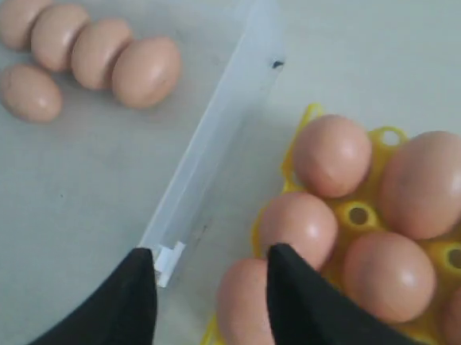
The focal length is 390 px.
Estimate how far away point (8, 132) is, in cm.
34.0
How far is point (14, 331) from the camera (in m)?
0.295
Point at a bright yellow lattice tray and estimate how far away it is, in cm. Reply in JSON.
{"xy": [355, 212], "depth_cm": 21.1}
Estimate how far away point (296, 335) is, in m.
0.090
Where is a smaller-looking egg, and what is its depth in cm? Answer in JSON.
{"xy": [389, 277], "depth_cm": 17.6}
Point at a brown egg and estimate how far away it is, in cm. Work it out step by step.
Location: (332, 149)
Endpoints: (332, 115), (332, 197)
Apparent span = 197 - 115 = 82 px
True span ≈ 4.4 cm
Distance from the camera = focal length * true span / apparent span = 390 * 4.4 / 82 = 20.9 cm
